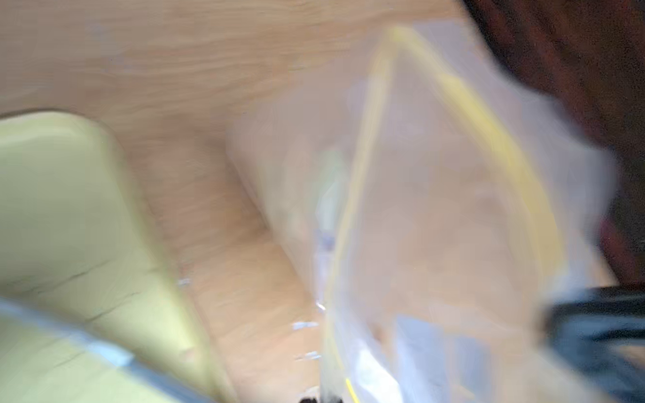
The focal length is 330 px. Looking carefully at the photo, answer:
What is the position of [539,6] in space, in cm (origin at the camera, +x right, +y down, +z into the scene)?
(28.9, -24.2, 46.5)

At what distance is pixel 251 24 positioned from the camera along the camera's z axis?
1.074 ft

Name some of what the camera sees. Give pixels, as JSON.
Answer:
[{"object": "bag", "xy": [443, 236]}]

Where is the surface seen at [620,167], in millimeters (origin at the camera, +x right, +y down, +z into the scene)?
(391, -40, 446)

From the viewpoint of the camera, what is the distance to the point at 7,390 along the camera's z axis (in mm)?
165

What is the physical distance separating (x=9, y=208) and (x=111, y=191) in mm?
55

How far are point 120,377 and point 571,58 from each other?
0.59m

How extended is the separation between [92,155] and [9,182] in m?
0.05

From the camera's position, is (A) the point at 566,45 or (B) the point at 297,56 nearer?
(B) the point at 297,56

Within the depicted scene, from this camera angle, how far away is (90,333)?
0.19 metres

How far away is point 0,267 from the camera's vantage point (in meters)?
0.18

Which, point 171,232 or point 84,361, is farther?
point 171,232

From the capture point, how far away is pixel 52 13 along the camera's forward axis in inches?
9.68

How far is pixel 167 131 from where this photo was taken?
0.834 ft

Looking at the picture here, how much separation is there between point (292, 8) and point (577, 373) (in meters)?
0.37

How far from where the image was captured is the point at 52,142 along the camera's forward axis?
21.6cm

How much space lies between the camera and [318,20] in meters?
0.37

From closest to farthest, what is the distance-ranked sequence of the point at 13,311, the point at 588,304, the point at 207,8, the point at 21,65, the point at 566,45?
the point at 588,304, the point at 13,311, the point at 21,65, the point at 207,8, the point at 566,45
